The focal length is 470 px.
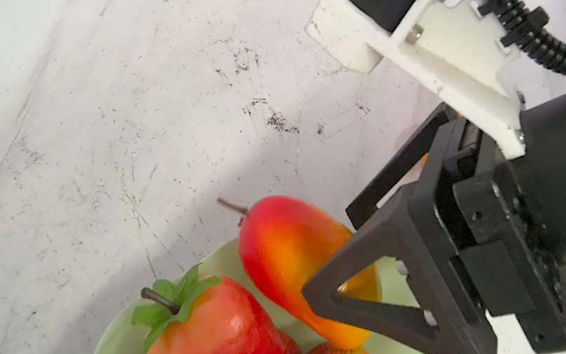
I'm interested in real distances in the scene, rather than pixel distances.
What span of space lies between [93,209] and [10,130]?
95 mm

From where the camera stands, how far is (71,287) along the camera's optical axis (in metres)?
0.320

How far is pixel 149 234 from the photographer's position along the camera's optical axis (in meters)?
0.339

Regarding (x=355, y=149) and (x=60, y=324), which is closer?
(x=60, y=324)

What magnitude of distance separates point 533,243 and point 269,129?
255mm

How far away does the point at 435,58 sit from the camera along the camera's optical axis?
6.14 inches

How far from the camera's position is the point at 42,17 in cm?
42.3

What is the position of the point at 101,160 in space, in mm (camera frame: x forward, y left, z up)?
(363, 135, 13)

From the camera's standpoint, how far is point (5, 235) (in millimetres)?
333

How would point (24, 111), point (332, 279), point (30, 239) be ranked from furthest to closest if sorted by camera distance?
point (24, 111)
point (30, 239)
point (332, 279)

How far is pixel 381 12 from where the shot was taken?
159 millimetres

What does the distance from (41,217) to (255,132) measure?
0.162 meters

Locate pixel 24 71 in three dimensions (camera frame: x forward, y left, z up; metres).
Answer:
(0.396, 0.211, 0.082)

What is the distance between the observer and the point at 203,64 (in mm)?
411

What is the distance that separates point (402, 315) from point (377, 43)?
100 millimetres

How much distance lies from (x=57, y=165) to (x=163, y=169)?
0.252 feet

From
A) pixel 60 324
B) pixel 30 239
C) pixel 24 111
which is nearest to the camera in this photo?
pixel 60 324

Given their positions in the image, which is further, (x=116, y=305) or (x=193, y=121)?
(x=193, y=121)

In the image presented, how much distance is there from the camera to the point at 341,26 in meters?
0.169

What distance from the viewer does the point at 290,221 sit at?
0.761ft

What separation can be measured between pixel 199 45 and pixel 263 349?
0.270 metres

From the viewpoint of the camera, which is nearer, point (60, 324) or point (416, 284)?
point (416, 284)

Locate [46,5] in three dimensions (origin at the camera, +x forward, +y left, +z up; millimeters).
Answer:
(431, 212, 146)
